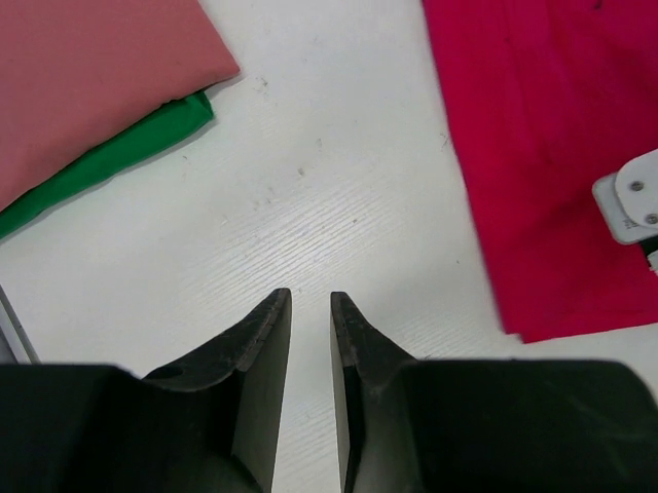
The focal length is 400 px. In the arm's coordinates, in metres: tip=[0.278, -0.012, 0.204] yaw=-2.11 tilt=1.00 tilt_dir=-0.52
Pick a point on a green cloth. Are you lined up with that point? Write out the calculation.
Green cloth: at (179, 118)
Where the gripper would land if it went straight down: (324, 300)
Gap right in the image ~ -0.120 m
Gap up in the image ~ 0.148 m
Image right, in the arm's axes = (cos(yaw), sin(yaw)) = (cos(-2.11), sin(-2.11)) = (-0.513, -0.858)
Image up, in the arm's axes = (-sin(yaw), cos(yaw)) = (0.858, -0.513)
Move = gap right * image right + gap up * image up = -0.120 * (-0.513, -0.858) + 0.148 * (0.858, -0.513) = (0.189, 0.027) m
Goal = tip + move = (0.278, -0.012) + (0.189, 0.027) = (0.467, 0.015) m
Length of the move = sqrt(0.189**2 + 0.027**2) = 0.191 m
Lined up (within 0.02 m)? 0.191 >= 0.02, so no
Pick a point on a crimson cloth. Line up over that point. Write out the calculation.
Crimson cloth: at (549, 81)
Where the gripper would land if it went straight down: (324, 300)
Gap right in the image ~ 0.190 m
Gap up in the image ~ 0.185 m
Image right, in the arm's axes = (cos(yaw), sin(yaw)) = (cos(-2.11), sin(-2.11)) = (-0.513, -0.858)
Image up, in the arm's axes = (-sin(yaw), cos(yaw)) = (0.858, -0.513)
Move = gap right * image right + gap up * image up = 0.190 * (-0.513, -0.858) + 0.185 * (0.858, -0.513) = (0.061, -0.258) m
Goal = tip + move = (0.278, -0.012) + (0.061, -0.258) = (0.339, -0.270) m
Length of the move = sqrt(0.061**2 + (-0.258)**2) = 0.265 m
Lined up already (within 0.02 m)? 0.265 >= 0.02, so no
